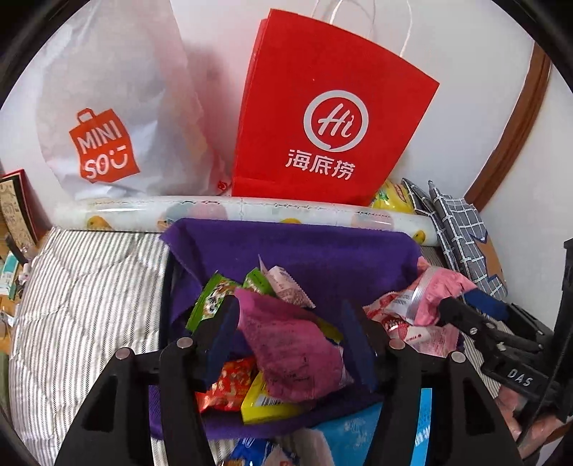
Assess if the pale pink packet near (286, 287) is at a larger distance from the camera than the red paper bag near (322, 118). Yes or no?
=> No
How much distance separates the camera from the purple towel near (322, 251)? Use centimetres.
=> Estimated at 28.6 cm.
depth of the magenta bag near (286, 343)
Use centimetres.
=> That's 13.7 cm.
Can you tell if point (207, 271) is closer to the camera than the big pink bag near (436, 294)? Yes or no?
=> No
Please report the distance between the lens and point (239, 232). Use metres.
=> About 0.245 m from the camera.
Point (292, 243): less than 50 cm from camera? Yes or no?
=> Yes
